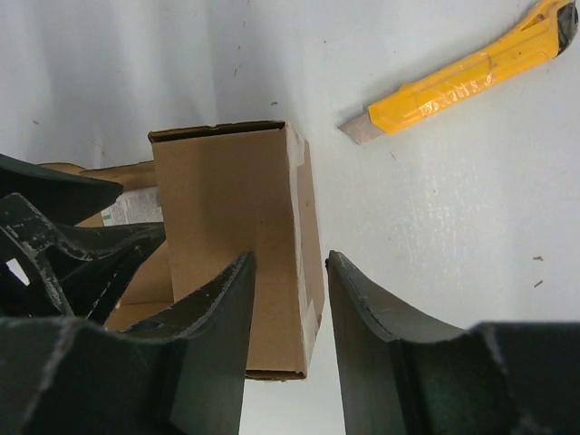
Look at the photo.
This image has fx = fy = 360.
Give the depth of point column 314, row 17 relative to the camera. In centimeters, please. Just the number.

22.8

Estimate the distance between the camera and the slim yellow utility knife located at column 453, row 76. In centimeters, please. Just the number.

21.0

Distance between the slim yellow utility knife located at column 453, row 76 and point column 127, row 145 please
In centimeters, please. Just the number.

22.4

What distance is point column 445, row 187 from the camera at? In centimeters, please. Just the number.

23.0

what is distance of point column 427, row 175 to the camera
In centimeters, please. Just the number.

23.1

